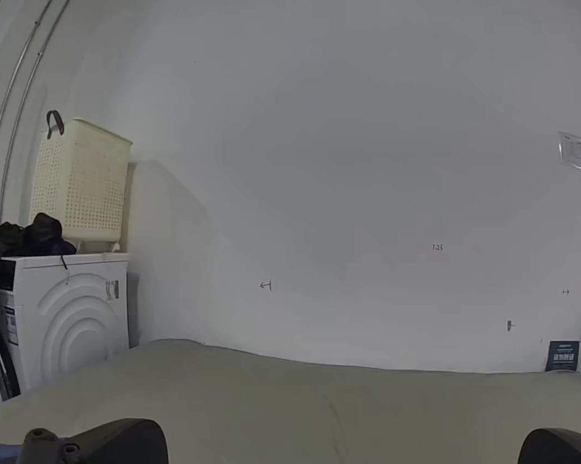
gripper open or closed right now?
Open, jaws wide apart.
If I'm looking through this camera, how far away is the cream basket at (78, 182), in cm?
103 cm
Guess how far the surface at (391, 108) is from the lens. Measure in cm.
117 cm
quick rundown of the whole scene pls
A plain pale wall fills most of the view, with a few small dark marks on it and a flat greenish-beige surface in front. On the left, a white front-loading washing machine has a cream perforated basket and a black bundle on top. A small dark card or box with pale print stands at the right edge, and dark gripper parts show in the bottom corners.
how far the surface at (391, 108) from the cream basket at (78, 182)
Measure in cm.
123 cm
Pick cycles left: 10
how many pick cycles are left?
There are 10 pick cycles left.
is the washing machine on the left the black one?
No, it's white.
Depth of the surface at (377, 232) from the viewer, in cm?
113 cm
